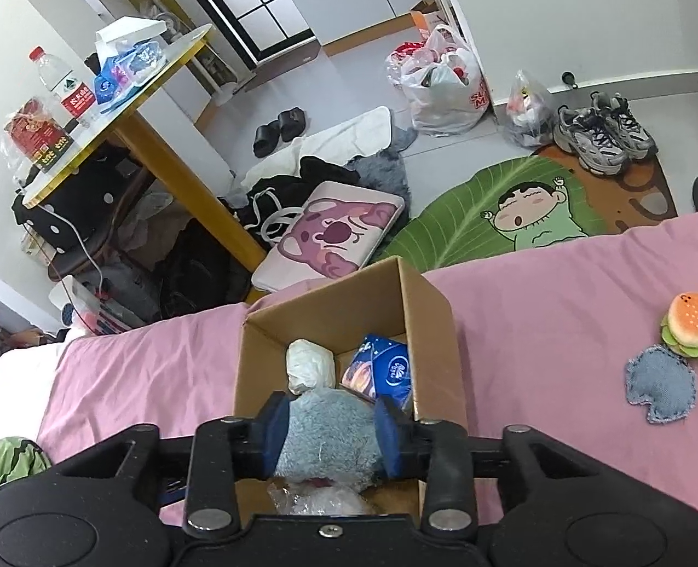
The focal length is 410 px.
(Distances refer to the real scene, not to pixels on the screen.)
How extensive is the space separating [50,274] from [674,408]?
63.52 inches

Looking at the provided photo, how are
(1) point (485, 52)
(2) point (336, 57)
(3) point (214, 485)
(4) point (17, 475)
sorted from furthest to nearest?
1. (2) point (336, 57)
2. (1) point (485, 52)
3. (4) point (17, 475)
4. (3) point (214, 485)

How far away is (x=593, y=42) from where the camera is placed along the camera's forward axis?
2.908 feet

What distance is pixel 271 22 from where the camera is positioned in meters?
2.47

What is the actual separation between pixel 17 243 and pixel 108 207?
440 millimetres

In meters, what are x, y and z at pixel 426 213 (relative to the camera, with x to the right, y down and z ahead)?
(0.211, -0.192, 1.086)

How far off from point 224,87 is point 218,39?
1.310ft

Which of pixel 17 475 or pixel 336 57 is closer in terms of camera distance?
pixel 17 475

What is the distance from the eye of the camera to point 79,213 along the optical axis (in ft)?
3.43

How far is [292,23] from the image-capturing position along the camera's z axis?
246.8 cm

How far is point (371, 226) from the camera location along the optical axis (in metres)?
1.04

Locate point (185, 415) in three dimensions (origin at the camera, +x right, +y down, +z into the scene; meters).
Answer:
(-0.192, 0.154, 0.437)

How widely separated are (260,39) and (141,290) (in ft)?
7.54

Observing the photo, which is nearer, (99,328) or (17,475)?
(17,475)

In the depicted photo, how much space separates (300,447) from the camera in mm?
260

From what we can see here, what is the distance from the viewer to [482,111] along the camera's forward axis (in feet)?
3.88

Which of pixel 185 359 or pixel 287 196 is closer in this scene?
pixel 185 359

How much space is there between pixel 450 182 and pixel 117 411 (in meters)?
1.00

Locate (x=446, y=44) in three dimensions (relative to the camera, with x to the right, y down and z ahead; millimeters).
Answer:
(320, -770, 1123)

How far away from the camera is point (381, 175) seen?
4.111ft

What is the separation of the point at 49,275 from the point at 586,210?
1668mm

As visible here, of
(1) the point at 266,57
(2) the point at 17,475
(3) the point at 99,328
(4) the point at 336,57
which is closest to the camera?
(2) the point at 17,475

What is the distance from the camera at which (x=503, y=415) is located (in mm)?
285
